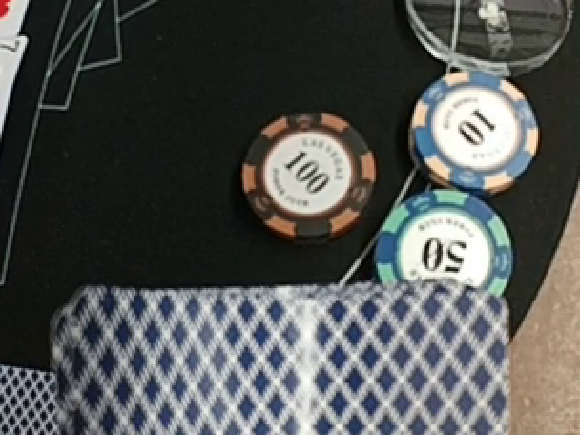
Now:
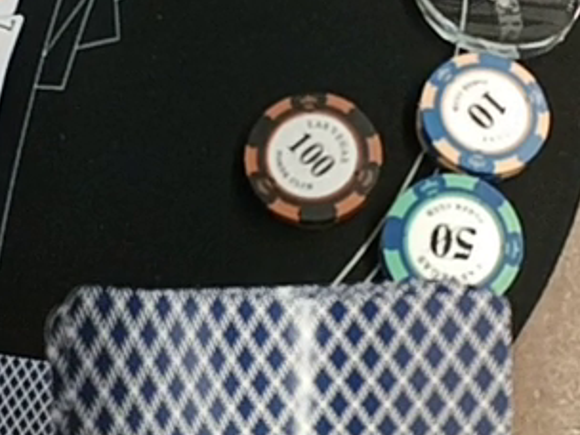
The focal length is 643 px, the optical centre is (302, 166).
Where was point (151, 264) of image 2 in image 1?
[153, 278]
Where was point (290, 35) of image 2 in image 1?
[287, 55]
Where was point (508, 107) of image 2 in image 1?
[498, 124]
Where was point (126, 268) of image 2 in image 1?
[129, 282]
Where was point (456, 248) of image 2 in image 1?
[447, 262]
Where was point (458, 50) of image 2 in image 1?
[450, 69]
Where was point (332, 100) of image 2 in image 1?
[327, 119]
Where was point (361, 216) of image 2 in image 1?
[355, 231]
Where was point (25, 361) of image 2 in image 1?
[31, 372]
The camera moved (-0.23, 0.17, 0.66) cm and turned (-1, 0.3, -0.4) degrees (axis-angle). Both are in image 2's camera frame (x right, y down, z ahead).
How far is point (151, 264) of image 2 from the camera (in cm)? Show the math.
In image 1: (153, 278)
Lens distortion: small
Corrected for the turn = (153, 278) rotated by (1, -0.3, 0.4) degrees = (149, 266)
Disparity in x = 149 − 151 = -2 px, too small to triangulate
Estimated depth ≈ 18.8 cm
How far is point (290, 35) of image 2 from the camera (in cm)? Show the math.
In image 1: (287, 55)
Lens distortion: small
Corrected for the turn = (287, 55) rotated by (1, -0.3, 0.4) degrees = (284, 43)
Disparity in y = 43 − 35 = 8 px, too small to triangulate
Estimated depth ≈ 21.1 cm
